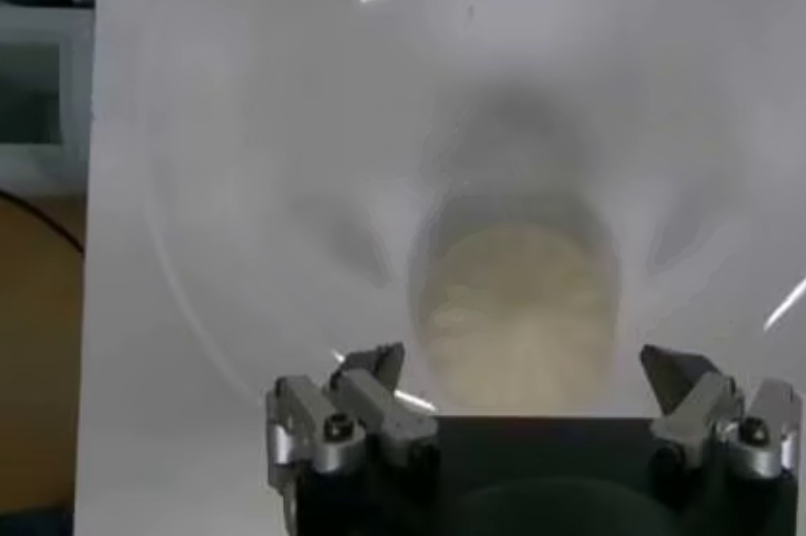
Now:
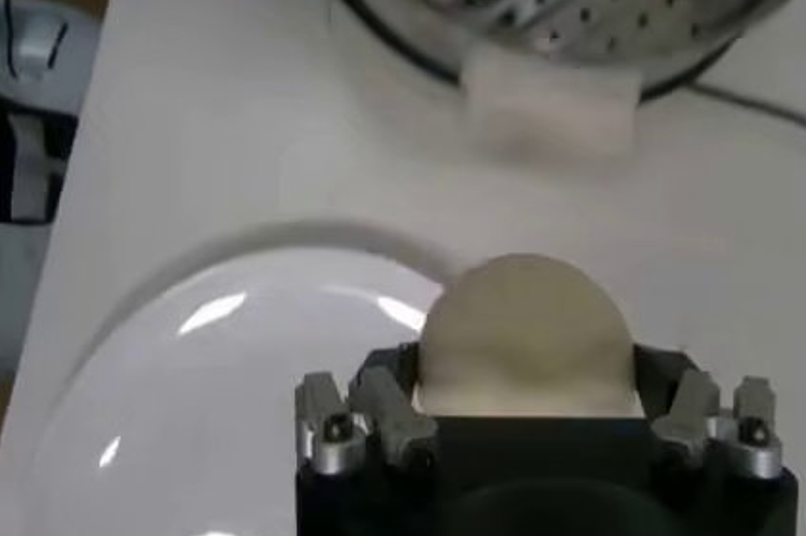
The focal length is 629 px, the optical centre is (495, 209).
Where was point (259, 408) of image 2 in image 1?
[444, 10]
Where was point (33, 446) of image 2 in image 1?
[138, 80]
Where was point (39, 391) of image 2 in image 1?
[130, 5]
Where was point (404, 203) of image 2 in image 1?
out of view
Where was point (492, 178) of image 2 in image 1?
out of view
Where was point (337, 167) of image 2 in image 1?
out of view
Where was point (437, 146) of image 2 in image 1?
out of view
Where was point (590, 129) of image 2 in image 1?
out of view
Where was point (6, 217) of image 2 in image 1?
out of view
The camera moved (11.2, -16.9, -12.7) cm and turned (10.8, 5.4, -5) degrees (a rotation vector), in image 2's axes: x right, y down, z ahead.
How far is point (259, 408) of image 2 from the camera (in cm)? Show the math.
Match in image 1: (444, 10)
Lens distortion: small
With the camera's turn undone = (444, 10) rotated by (-10.8, -5.4, 5) degrees = (399, 127)
Shift in y = 127 − 408 = -281 px
Pixels from centre = 127 − 209 = -82 px
Depth = (focal length × move down − pixels from centre × move ahead) / shift = (629 × (-16.9) − (-82) × (-12.7)) / (-281) = (-10630.1 − 1041.4) / (-281) = -11671.5 / (-281) = 41.5 cm
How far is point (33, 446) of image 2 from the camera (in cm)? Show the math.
Match in image 1: (138, 80)
Lens distortion: small
With the camera's turn undone = (138, 80) rotated by (-10.8, -5.4, 5) degrees = (74, 162)
Shift in y = 162 − 446 = -284 px
Pixels from centre = 162 − 209 = -47 px
Depth = (focal length × move down − pixels from centre × move ahead) / shift = (629 × (-16.9) − (-47) × (-12.7)) / (-284) = (-10630.1 − 596.9) / (-284) = -11227 / (-284) = 39.5 cm
